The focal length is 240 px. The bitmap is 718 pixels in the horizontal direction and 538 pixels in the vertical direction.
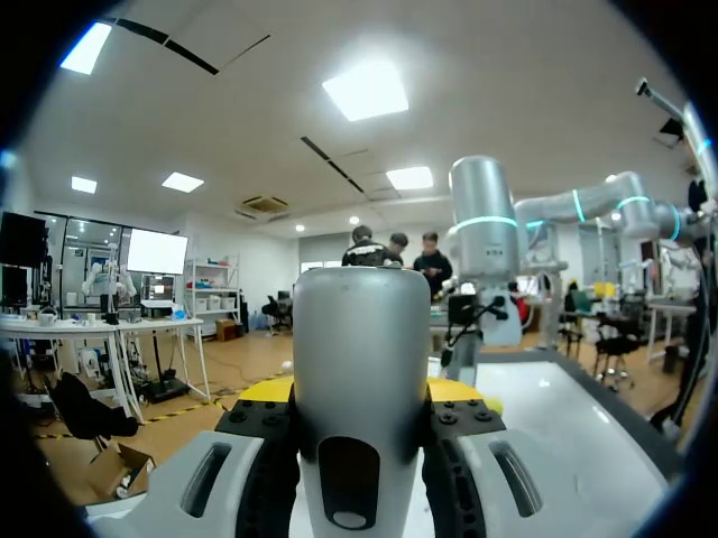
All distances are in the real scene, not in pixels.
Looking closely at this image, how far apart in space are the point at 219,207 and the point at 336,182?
8.052 feet

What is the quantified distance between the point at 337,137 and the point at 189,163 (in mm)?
2005

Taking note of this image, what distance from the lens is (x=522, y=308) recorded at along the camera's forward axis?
377.5 cm

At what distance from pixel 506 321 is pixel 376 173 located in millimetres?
3259

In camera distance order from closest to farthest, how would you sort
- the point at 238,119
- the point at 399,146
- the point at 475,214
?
the point at 475,214
the point at 238,119
the point at 399,146

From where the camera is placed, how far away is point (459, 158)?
2625mm

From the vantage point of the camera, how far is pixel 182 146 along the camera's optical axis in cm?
185.5

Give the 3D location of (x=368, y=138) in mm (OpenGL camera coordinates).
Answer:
(42, 1541, -2320)

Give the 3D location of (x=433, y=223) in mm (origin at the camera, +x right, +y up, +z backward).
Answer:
(1481, 1152, -4883)

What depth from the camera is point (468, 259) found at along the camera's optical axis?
30.8cm

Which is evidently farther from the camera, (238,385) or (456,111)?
(238,385)

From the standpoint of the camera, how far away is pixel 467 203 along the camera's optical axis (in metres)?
0.31

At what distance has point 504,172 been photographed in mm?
310

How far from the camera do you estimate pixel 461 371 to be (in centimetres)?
28.1

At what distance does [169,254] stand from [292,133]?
68.30 inches

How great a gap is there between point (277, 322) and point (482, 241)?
17.582 feet

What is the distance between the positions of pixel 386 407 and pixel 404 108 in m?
2.27

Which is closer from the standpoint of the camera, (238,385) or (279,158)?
(238,385)

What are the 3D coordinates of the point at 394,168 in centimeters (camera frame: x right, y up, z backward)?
(40.7, 149.3, -301.6)

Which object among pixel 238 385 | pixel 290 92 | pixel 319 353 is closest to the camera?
pixel 319 353

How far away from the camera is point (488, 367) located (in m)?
0.61

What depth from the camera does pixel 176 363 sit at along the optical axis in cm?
222.2
